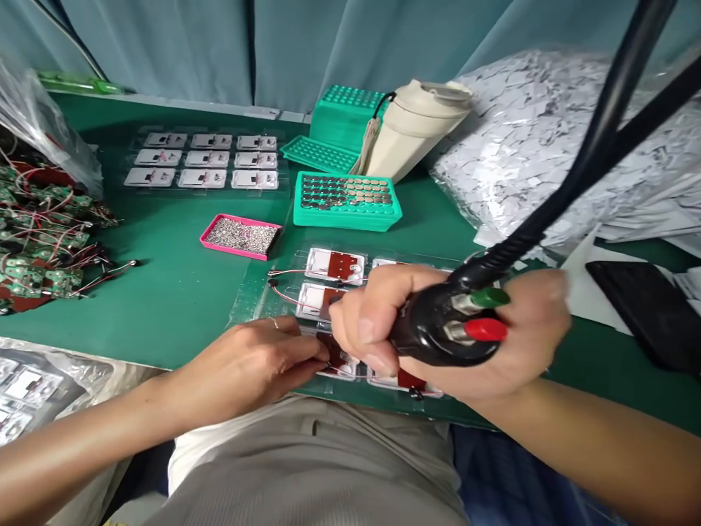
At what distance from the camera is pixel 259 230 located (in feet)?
0.949

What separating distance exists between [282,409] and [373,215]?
365mm

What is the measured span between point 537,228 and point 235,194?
32.9 centimetres

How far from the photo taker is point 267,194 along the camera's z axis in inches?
13.03

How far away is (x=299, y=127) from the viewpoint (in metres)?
0.462

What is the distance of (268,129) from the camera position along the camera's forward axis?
428 millimetres

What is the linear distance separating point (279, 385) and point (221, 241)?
0.215 meters

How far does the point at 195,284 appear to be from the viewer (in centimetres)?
22.8

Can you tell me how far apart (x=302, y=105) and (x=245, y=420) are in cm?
77.2

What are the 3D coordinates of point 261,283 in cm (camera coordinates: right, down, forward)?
(-10.3, 3.2, 25.6)

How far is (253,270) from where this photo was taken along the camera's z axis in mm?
264

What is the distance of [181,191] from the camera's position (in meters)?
0.280

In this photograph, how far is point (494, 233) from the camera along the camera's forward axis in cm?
40.4

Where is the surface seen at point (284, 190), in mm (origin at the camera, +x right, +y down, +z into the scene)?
(-98, -147, 342)

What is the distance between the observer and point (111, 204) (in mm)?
235

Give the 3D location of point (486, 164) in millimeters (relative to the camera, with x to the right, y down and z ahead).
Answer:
(166, -172, 383)
